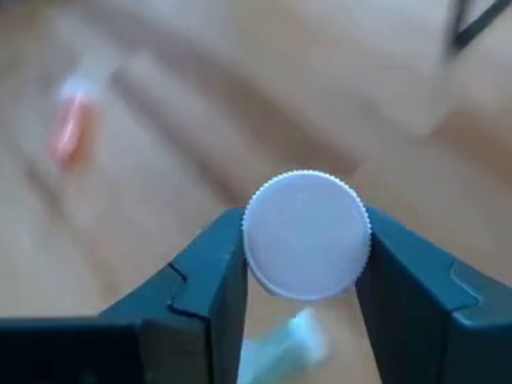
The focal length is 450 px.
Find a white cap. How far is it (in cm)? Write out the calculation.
Pixel: (304, 218)
Endpoints: (306, 171), (306, 300)
Apparent span = 300 - 171 = 129 px
Real span: about 2.6 cm
Depth = focal length * real span / apparent span = 450 * 2.6 / 129 = 9.1 cm
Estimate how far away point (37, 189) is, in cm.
36.5
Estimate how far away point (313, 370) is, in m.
0.255
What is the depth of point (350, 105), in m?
0.342
